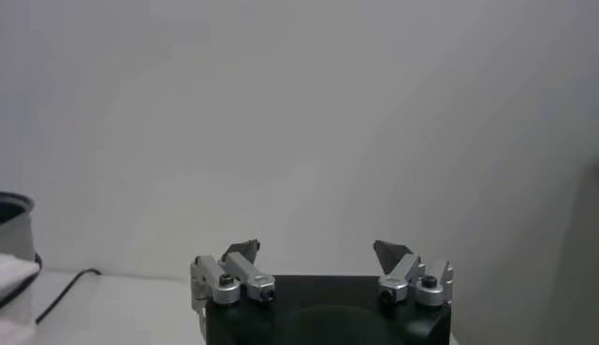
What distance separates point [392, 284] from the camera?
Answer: About 15.0cm
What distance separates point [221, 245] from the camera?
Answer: About 58.3cm
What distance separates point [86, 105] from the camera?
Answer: About 57.2cm
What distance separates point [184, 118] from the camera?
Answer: About 55.4cm
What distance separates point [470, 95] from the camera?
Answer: About 49.6cm
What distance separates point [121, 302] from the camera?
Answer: About 53.4cm
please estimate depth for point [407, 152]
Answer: About 52.1cm
